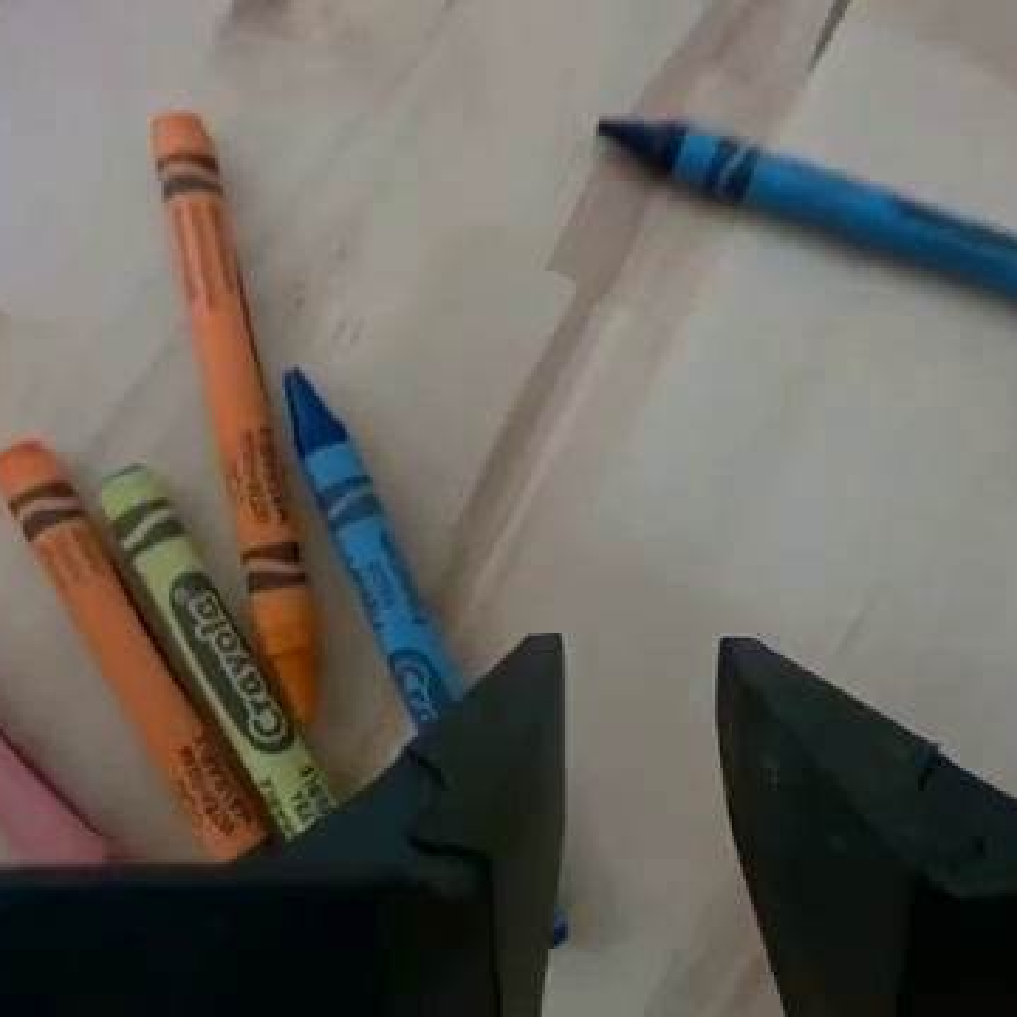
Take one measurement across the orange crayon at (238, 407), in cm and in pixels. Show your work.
Actual size: about 9.2 cm
Opposite edges: (176, 114), (304, 720)
Apparent size = sqrt((304 - 176)^2 + (720 - 114)^2) = 619 px
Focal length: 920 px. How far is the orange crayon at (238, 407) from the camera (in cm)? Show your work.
Distance from the camera = focal length * actual size / apparent size = 920 * 9.2 / 619 = 13.7 cm
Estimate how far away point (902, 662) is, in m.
0.139
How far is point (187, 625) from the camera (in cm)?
13.0
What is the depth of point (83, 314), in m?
0.140
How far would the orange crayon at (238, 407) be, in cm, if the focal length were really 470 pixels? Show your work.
Distance from the camera = focal length * actual size / apparent size = 470 * 9.2 / 619 = 7.0 cm
